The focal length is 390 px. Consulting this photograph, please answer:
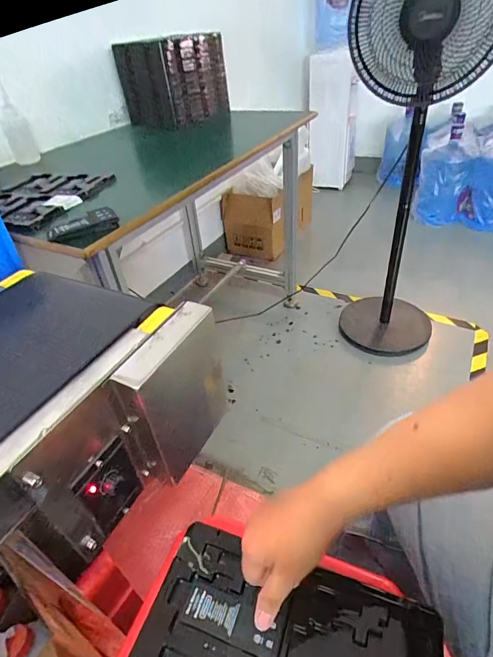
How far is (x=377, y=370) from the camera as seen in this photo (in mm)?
1367

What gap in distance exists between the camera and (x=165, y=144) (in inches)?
52.29

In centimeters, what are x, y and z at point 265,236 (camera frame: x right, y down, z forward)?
(9.5, -45.9, 191.8)

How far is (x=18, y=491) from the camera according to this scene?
28.4 centimetres

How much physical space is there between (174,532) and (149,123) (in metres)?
1.23

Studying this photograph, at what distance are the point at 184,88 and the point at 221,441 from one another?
1.06m

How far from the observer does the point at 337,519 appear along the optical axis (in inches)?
12.35

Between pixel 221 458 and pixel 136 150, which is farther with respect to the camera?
pixel 136 150

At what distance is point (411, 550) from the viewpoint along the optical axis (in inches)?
18.98

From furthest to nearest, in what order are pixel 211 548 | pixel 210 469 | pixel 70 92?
pixel 70 92
pixel 210 469
pixel 211 548

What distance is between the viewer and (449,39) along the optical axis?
0.79 metres

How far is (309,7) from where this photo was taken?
189.3cm

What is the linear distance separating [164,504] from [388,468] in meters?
0.81

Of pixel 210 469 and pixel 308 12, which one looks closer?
pixel 210 469

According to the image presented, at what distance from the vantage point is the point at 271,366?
142.1cm

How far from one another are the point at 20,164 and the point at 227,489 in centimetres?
101.6

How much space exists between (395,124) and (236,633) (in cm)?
251.1

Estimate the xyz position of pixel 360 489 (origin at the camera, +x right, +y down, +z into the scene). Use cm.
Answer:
(9.3, 13.1, 31.5)

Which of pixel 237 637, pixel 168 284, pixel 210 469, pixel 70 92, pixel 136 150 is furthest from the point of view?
pixel 168 284

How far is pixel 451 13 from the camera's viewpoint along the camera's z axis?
755mm

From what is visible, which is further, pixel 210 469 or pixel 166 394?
pixel 166 394

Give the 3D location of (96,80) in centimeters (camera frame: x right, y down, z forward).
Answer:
(-46.3, -76.7, 119.0)

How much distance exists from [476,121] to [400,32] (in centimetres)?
137.8
